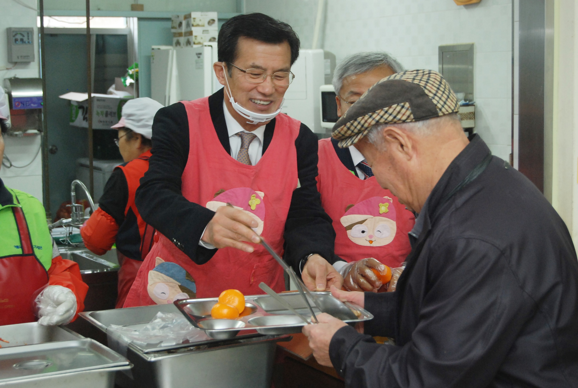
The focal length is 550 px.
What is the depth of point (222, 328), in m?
1.327
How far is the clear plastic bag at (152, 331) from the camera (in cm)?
145.6
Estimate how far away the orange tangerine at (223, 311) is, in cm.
143.8
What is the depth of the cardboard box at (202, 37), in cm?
533.2
